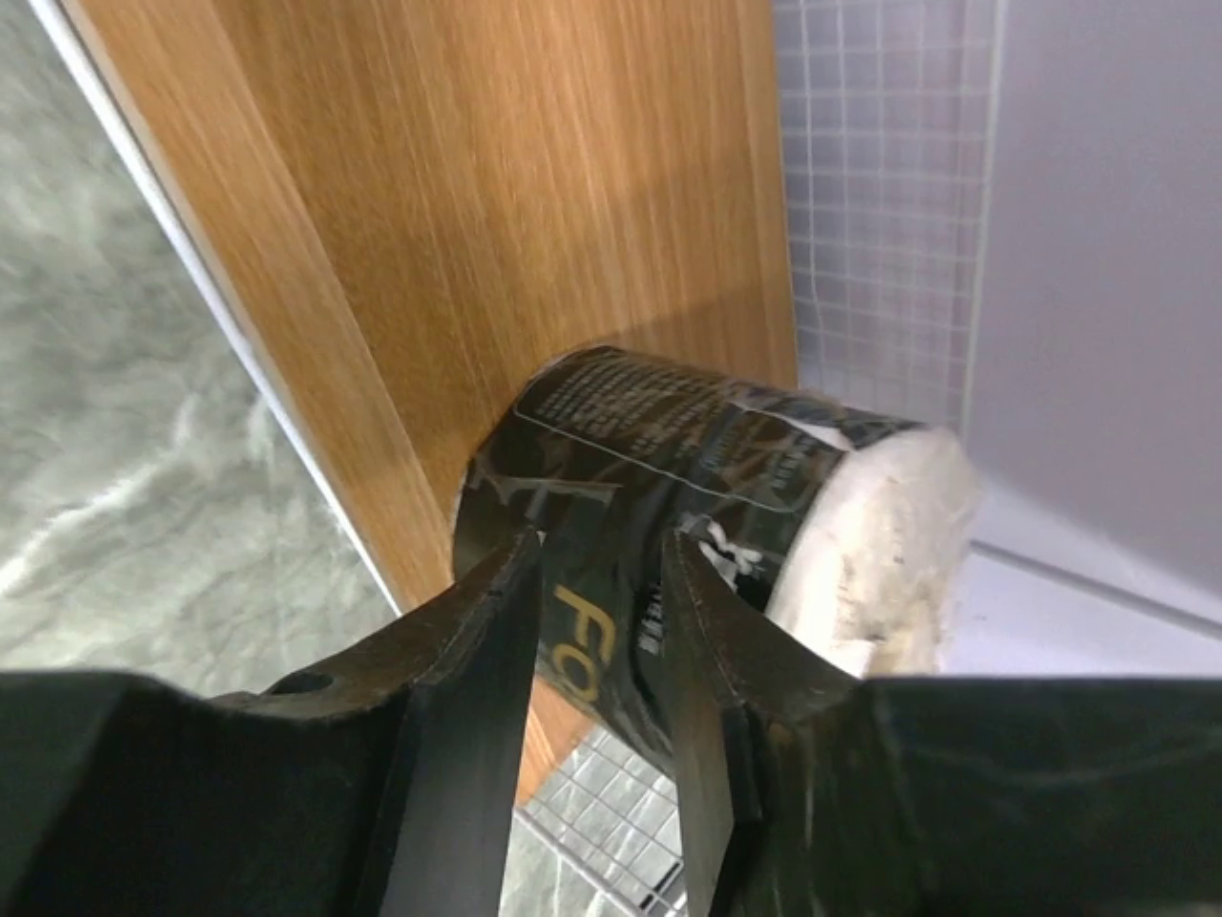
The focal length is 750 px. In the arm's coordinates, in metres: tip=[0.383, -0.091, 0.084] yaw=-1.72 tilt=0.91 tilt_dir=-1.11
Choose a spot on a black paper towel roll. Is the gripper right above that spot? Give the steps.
Black paper towel roll: pixel (764, 480)
Spot straight below the gripper: (598, 547)
Offset right in the image ≈ 0.019 m
Offset up in the image ≈ 0.017 m
Image right, in the arm's axes = (cos(yaw), sin(yaw)) = (cos(-1.72), sin(-1.72)) = (-0.149, -0.989)
Image up, in the arm's axes = (-sin(yaw), cos(yaw)) = (0.989, -0.149)
Move = offset right * image right + offset up * image up = 0.019 * (-0.149, -0.989) + 0.017 * (0.989, -0.149) = (0.014, -0.021) m
Target = tip + move = (0.383, -0.091) + (0.014, -0.021) = (0.397, -0.112) m
Length of the move = sqrt(0.014^2 + (-0.021)^2) = 0.025 m
Lined up (within 0.02 m)? 0.025 >= 0.02, so no
